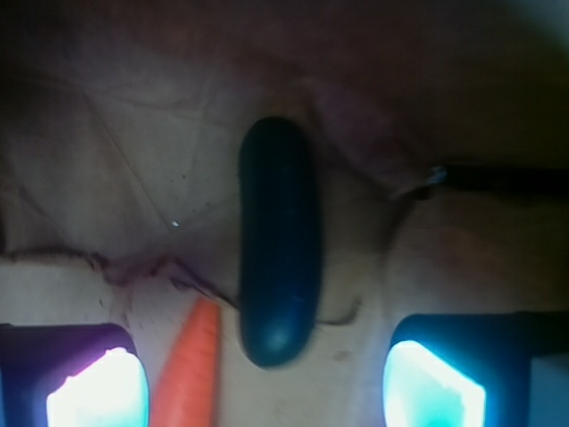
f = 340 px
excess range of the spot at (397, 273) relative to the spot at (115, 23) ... 38 millimeters
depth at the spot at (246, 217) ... 97 millimeters
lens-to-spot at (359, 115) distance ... 101 millimeters
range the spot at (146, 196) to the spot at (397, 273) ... 87 millimeters
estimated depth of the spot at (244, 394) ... 117 millimeters
